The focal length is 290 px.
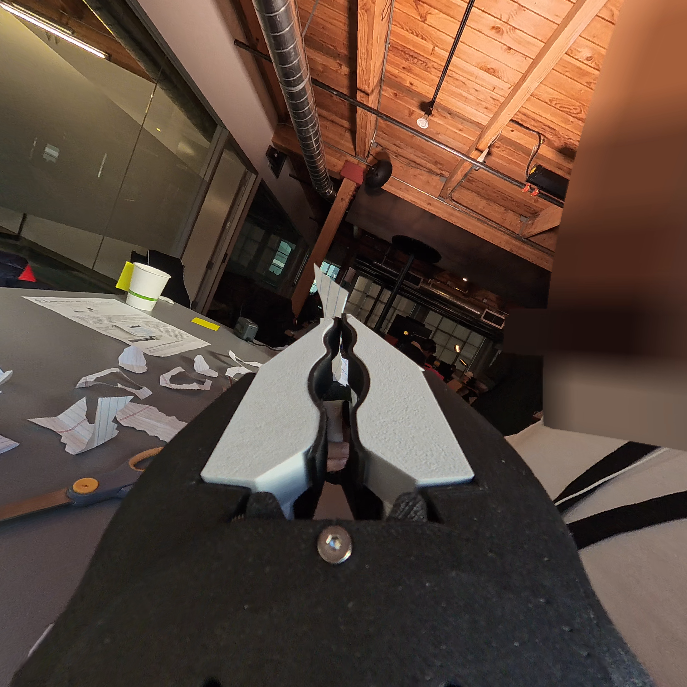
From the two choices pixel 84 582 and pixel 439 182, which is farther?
pixel 439 182

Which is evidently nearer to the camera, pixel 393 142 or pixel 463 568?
pixel 463 568

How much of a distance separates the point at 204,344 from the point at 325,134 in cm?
438.1

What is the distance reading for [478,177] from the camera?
3.703 meters

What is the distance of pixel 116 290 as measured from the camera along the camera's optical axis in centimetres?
270.4

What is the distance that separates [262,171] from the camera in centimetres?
424.1

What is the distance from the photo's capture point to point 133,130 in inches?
87.30

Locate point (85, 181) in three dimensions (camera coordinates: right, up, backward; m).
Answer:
(-1.838, 1.157, -2.055)

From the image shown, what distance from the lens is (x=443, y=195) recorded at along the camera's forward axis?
155.38 inches

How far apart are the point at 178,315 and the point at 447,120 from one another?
350.1 centimetres

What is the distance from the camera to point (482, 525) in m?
0.056

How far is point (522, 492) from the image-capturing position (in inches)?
2.42

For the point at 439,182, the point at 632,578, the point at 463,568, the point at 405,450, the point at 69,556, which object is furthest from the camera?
the point at 439,182

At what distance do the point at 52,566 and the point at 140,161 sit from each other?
3122mm

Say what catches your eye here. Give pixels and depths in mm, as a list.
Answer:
- grey table (44, 349): 423 mm
- white cup (146, 286): 767 mm
- printed sheet (118, 323): 631 mm

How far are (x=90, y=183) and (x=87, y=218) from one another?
26.2 centimetres

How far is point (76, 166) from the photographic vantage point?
6.436 feet

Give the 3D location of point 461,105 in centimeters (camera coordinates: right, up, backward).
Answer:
(113.3, 228.6, -277.1)
